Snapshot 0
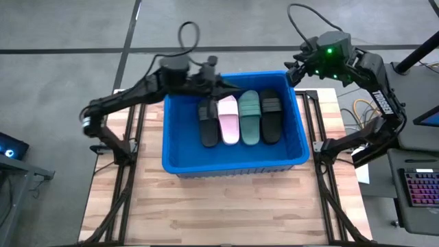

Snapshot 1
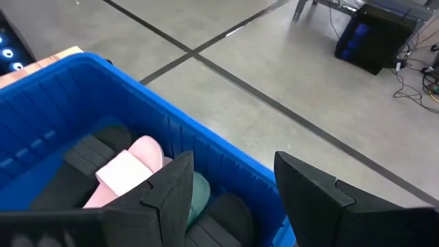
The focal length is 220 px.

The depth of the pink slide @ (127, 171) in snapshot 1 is 0.43 m.
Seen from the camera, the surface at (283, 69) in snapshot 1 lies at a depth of 2.19 m.
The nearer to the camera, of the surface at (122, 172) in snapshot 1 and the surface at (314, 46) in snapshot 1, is the surface at (122, 172) in snapshot 1.
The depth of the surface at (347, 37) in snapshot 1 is 2.14 m.
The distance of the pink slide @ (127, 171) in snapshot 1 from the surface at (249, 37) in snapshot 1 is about 2.34 m.
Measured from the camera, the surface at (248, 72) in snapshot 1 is 2.12 m away.
